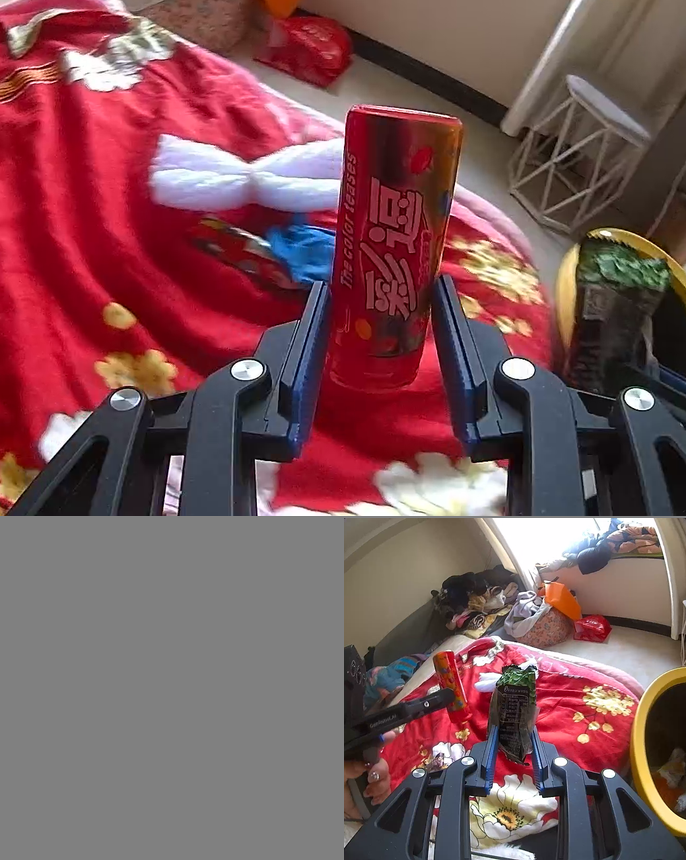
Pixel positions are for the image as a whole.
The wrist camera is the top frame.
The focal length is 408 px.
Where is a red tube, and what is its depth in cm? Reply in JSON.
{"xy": [393, 238], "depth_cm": 11.1}
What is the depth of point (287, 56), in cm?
137.2
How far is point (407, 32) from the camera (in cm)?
148.0
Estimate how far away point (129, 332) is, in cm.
19.3
